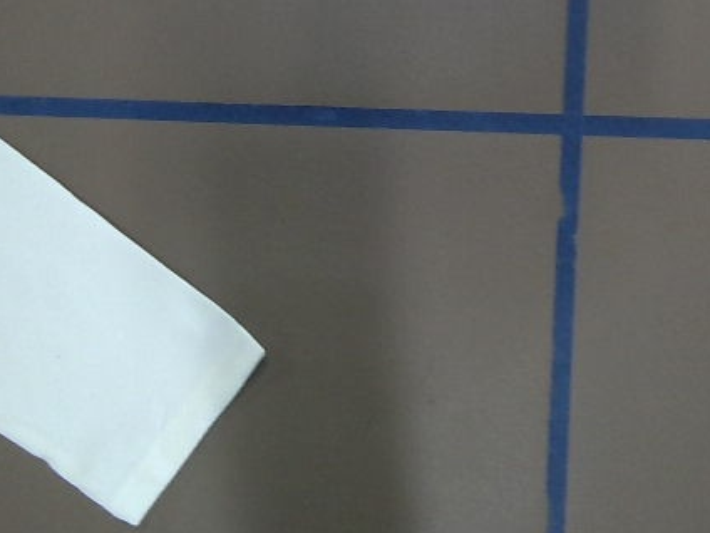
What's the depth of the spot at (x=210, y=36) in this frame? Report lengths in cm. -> About 38.7cm.
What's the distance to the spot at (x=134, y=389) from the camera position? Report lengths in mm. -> Approximately 405mm.
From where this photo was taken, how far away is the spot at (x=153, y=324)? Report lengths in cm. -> The spot at (x=153, y=324) sits about 40.1cm away.
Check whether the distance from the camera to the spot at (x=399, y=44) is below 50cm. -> yes
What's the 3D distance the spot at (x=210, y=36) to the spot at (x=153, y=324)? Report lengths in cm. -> Straight line: 14.8cm.
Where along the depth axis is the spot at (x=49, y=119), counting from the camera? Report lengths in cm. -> 40.1cm or so.
